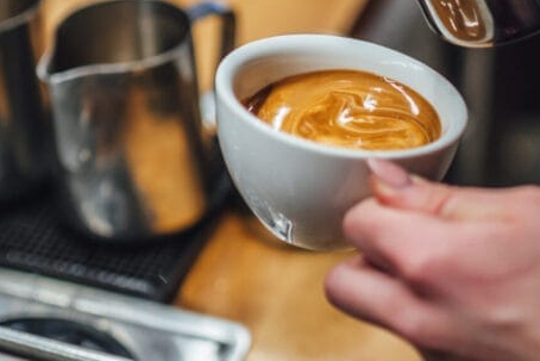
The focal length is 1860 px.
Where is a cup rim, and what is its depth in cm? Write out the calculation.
Location: (318, 147)
Edge pixels: (215, 75), (466, 122)
Apparent size = √((466 - 215)² + (122 - 75)²) = 255 px
Real size ≈ 9.5 cm
Distance = focal length × real size / apparent size = 1860 × 9.5 / 255 = 69.3 cm
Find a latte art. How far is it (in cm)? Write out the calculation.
Location: (349, 110)
Edge pixels: (249, 100), (439, 124)
Apparent size = √((439 - 249)² + (124 - 100)²) = 192 px
Real size ≈ 7.3 cm
Distance = focal length × real size / apparent size = 1860 × 7.3 / 192 = 70.7 cm
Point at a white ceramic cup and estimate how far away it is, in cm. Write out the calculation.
Location: (305, 165)
Edge pixels: (225, 160), (460, 99)
Apparent size = √((460 - 225)² + (160 - 99)²) = 243 px
Real size ≈ 8.9 cm
Distance = focal length × real size / apparent size = 1860 × 8.9 / 243 = 68.1 cm
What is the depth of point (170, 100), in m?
0.861
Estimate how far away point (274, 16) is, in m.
1.097
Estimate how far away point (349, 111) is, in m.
0.707
